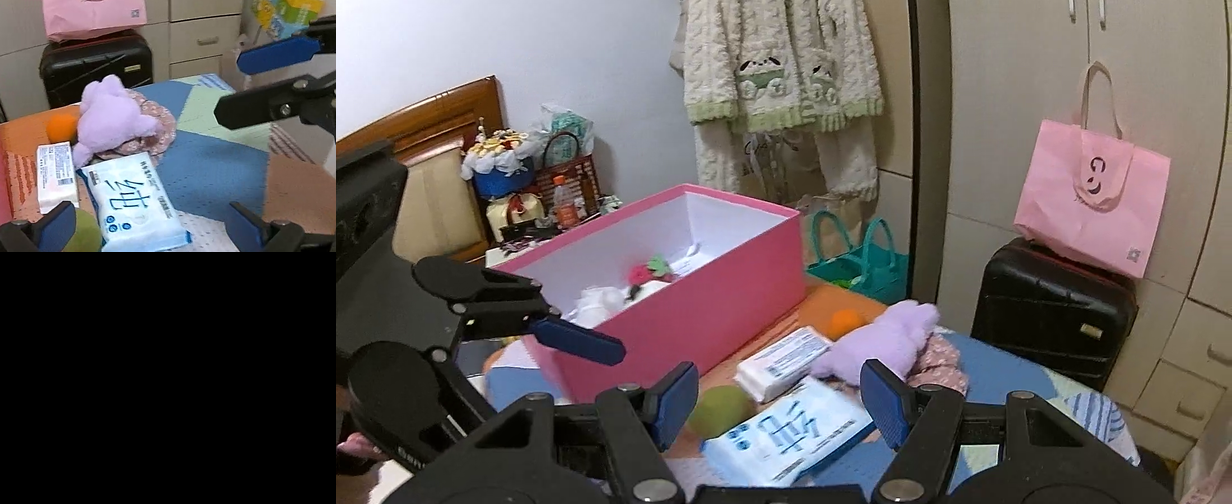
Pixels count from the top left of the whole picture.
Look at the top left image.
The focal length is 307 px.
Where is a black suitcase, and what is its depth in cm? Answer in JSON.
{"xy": [95, 67], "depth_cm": 88.5}
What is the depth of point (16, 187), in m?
0.318
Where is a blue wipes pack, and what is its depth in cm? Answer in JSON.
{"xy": [134, 206], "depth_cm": 27.7}
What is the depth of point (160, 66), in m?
1.226
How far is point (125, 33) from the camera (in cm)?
96.1
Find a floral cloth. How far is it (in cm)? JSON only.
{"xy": [166, 127], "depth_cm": 36.2}
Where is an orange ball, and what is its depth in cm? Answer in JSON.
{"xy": [61, 126], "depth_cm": 34.9}
